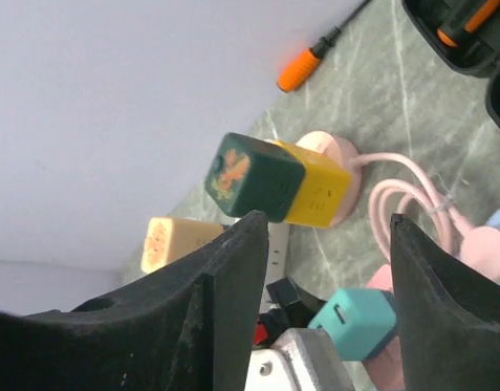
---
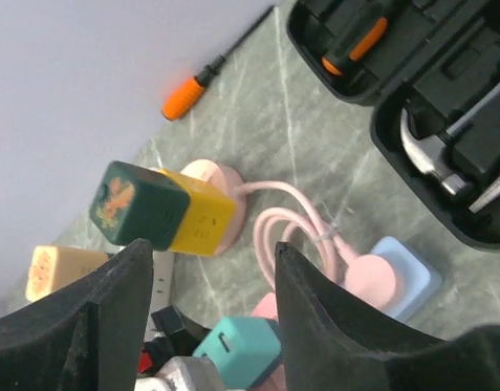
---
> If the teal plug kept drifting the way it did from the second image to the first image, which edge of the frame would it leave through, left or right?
Right
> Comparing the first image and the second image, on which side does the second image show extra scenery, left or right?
Right
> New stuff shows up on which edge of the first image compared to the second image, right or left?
Left
